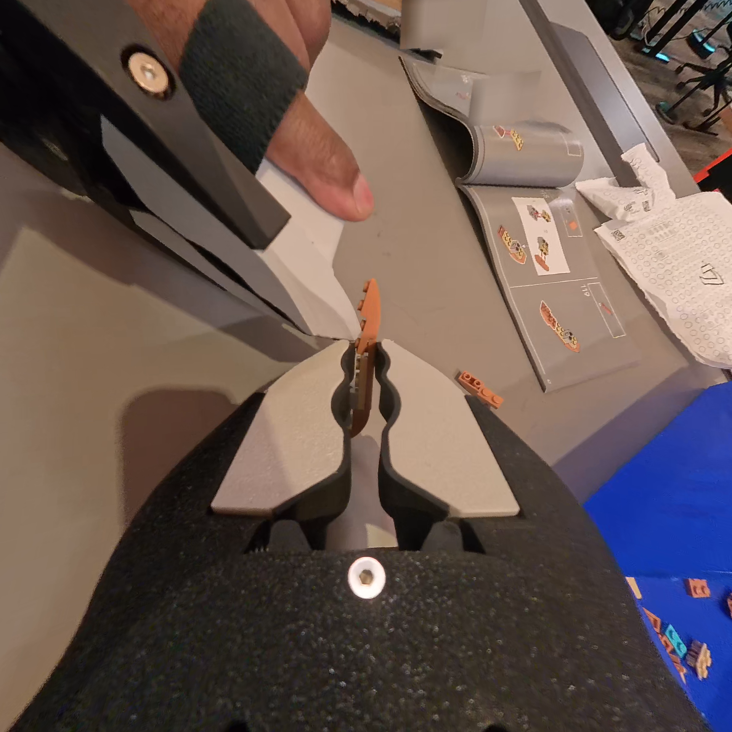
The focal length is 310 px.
The nearer to the camera, of the open instruction booklet at pixel (554,277) and the flat orange brick assembly at pixel (372,313), is the flat orange brick assembly.
The nearer to the camera, of the blue bin at pixel (673,515) and the surface at (676,155), is the blue bin at pixel (673,515).
The nearer to the camera, of the surface at (320,431) and the grey table at pixel (416,237), is the surface at (320,431).
The nearer to the camera, of the surface at (726,286) and the surface at (280,255), is the surface at (280,255).
The nearer to the camera, of the surface at (297,76) and the surface at (206,368), is the surface at (297,76).
